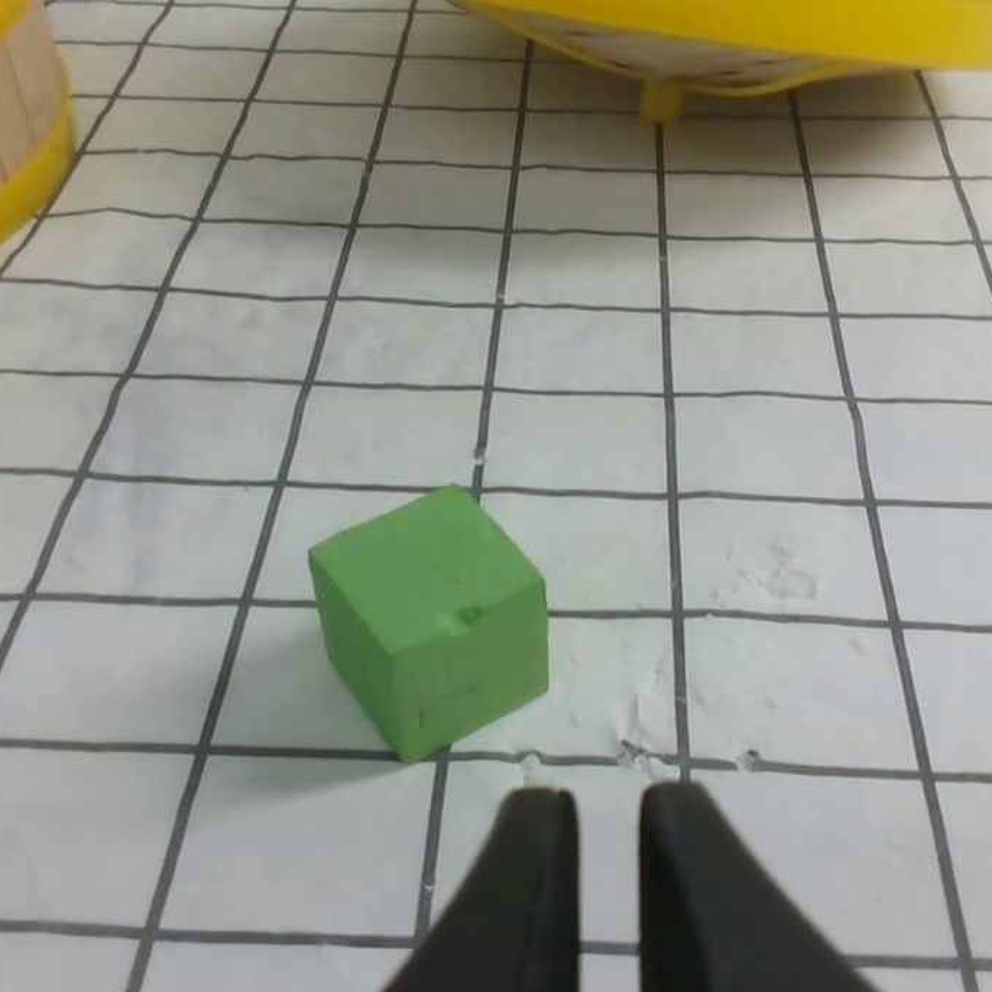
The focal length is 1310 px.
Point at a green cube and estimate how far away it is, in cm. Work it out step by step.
Pixel: (433, 621)
Endpoints: (379, 514), (491, 721)
Span in pixels = √((491 - 379)² + (721 - 514)²) = 235 px
Physical span ≈ 4.8 cm
Depth = focal length × physical span / span in pixels = 1310 × 4.8 / 235 = 26.8 cm
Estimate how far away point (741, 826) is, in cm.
25.4
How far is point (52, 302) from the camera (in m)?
0.38
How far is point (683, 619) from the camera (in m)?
0.29
